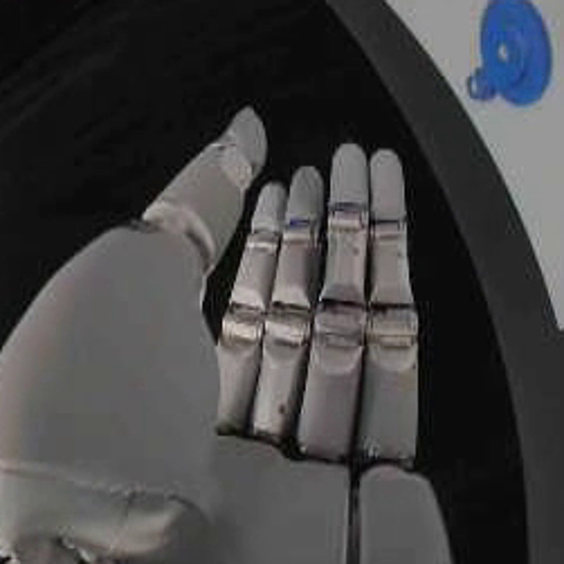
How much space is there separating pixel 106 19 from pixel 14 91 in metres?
0.506

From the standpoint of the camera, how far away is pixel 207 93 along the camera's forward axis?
761 mm

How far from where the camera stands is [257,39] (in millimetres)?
793

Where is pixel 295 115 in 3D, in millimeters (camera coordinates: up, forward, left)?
(327, 728, -46)

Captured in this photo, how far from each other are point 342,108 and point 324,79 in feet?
0.295

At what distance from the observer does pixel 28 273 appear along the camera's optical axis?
67.6 centimetres

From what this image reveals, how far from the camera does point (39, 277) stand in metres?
0.668

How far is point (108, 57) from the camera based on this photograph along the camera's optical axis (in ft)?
2.727

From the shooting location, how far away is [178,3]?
0.860 m

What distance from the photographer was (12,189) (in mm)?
747

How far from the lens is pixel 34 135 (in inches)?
31.00

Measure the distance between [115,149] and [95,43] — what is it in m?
0.484

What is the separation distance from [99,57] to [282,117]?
0.718 metres

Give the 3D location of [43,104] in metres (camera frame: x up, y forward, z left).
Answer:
(0.543, 0.819, 0.858)

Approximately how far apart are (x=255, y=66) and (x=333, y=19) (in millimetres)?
270

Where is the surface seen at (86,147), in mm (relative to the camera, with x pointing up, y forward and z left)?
(332, 753, 576)

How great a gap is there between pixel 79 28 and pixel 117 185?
30.08 inches

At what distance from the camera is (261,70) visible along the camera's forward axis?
76.5 cm
